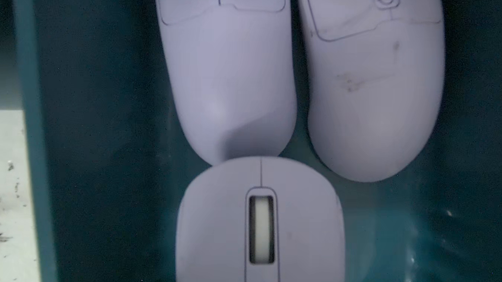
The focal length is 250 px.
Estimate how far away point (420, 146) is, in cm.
10.9
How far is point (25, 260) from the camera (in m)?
0.140
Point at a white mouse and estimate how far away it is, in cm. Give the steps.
Pixel: (260, 253)
Edges: (176, 274), (344, 274)
Apparent size = 344 - 176 = 168 px
Physical size ~ 5.0 cm
Depth = focal length * physical size / apparent size = 250 * 5.0 / 168 = 7.4 cm
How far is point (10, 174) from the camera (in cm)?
13.6
